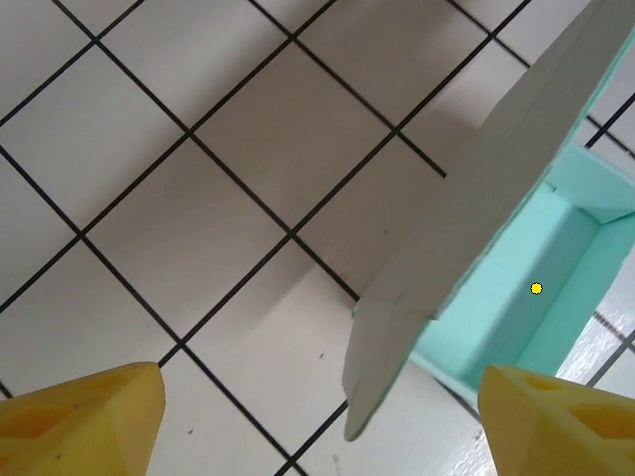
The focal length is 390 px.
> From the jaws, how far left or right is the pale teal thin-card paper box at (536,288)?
right 13.9 cm
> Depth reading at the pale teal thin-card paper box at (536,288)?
around 25.0 cm
